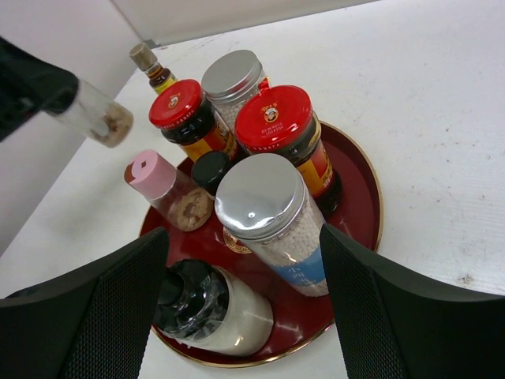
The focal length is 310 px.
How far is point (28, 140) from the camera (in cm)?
65.2
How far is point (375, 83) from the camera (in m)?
0.404
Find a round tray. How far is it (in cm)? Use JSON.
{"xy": [298, 325], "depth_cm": 28.4}
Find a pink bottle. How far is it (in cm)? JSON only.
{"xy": [183, 203], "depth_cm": 36.9}
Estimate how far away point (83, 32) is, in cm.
71.9
